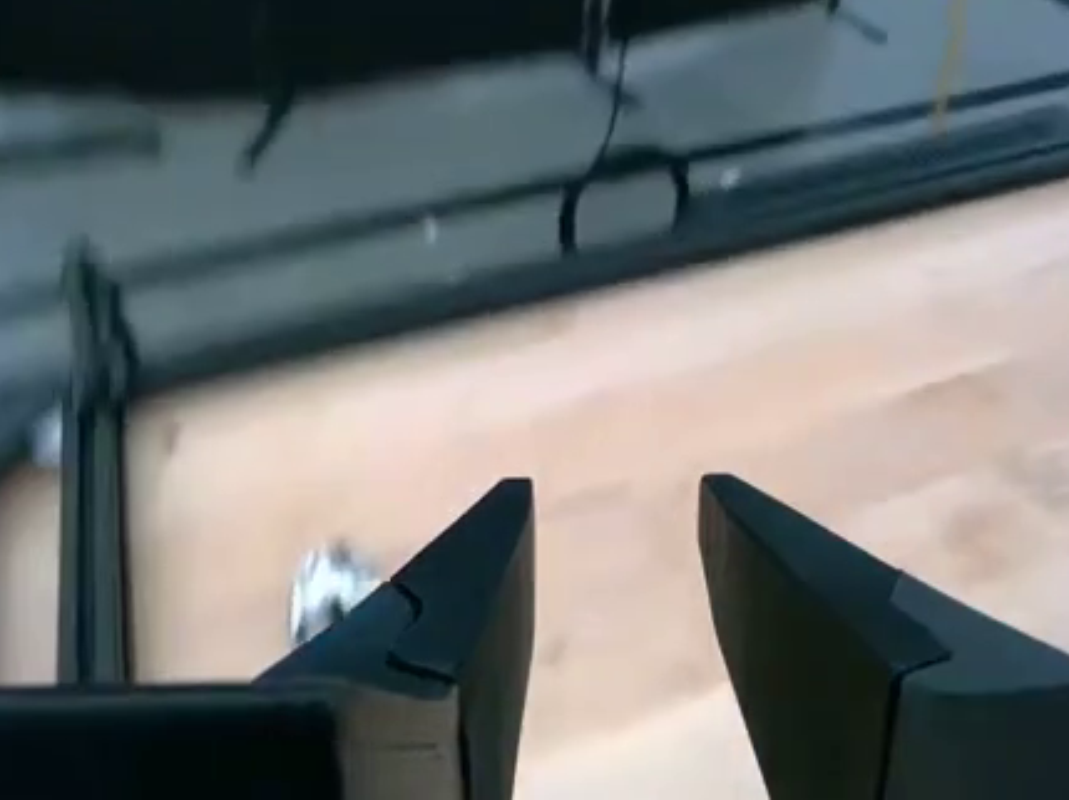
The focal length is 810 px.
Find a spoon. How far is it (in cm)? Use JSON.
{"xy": [331, 577], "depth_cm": 32.4}
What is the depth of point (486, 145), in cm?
189.9
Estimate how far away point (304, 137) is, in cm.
188.2
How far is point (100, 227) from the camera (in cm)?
164.7
